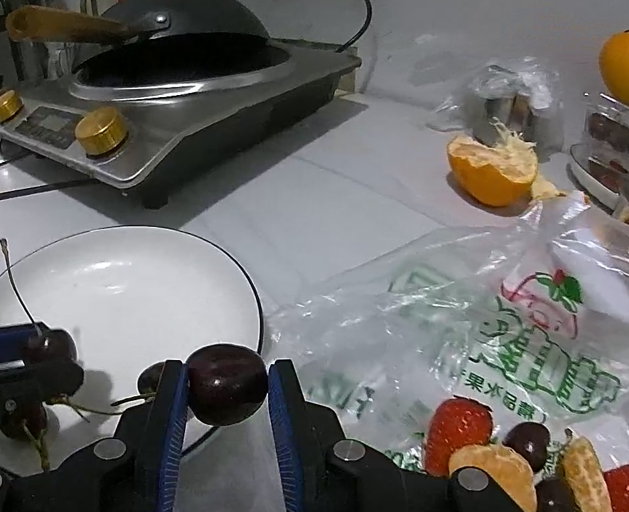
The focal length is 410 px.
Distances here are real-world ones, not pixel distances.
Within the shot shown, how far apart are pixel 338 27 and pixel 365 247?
0.451 meters

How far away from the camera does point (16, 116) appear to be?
0.361 metres

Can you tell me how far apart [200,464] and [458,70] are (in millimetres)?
606

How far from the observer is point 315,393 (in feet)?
0.686

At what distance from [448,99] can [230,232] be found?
396 mm

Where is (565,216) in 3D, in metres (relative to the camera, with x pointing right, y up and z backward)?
(0.131, 0.020, -0.184)

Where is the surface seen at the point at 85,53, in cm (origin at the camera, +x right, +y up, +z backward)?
(-28.8, 27.4, -43.6)

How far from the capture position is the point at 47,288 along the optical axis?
234 millimetres

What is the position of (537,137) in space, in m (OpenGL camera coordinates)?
(0.309, 0.155, -0.483)

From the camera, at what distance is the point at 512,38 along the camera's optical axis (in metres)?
0.492

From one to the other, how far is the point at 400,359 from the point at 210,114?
231 mm

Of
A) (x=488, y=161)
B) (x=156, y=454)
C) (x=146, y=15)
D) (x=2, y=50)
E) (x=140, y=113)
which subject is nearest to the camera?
(x=156, y=454)

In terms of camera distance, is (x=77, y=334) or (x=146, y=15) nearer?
(x=77, y=334)

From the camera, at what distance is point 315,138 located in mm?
478

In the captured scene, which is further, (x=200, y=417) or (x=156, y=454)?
(x=200, y=417)

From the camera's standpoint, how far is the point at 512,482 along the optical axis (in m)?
0.148

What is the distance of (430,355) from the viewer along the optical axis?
0.230 m

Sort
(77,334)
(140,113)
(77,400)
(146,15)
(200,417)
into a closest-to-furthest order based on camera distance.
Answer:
(200,417) → (77,400) → (77,334) → (140,113) → (146,15)

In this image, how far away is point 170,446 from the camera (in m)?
0.079

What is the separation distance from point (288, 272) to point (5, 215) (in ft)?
0.967

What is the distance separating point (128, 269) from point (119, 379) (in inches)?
3.33

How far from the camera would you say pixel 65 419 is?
172 millimetres

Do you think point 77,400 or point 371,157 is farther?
point 371,157
